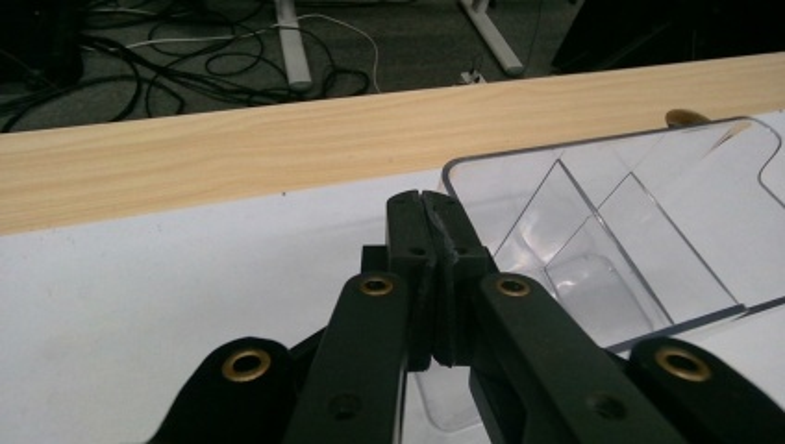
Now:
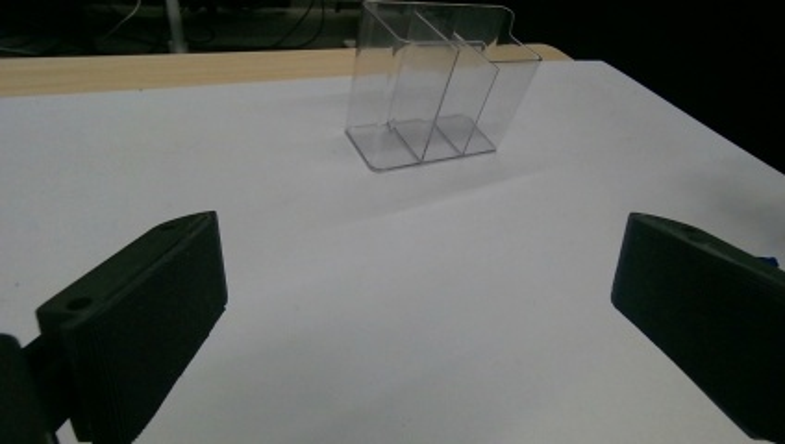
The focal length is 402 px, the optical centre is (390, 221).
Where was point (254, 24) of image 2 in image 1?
out of view
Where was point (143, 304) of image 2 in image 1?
on the gripper
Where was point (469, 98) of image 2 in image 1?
out of view
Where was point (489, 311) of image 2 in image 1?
out of view
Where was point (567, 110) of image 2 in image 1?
out of view
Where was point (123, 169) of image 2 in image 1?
hidden
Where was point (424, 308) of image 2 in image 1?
out of view
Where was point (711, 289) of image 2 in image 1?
on the gripper
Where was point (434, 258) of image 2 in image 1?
out of view
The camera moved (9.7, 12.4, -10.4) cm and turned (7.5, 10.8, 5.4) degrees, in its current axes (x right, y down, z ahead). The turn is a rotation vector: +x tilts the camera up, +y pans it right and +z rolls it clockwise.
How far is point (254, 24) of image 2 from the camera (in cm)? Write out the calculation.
Same point in image 1: out of view, so can't triangulate
Estimated depth ~ 181.6 cm
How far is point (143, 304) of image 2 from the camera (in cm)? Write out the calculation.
Same point in image 1: it moves with the camera, so can't triangulate
Estimated depth ~ 6.3 cm
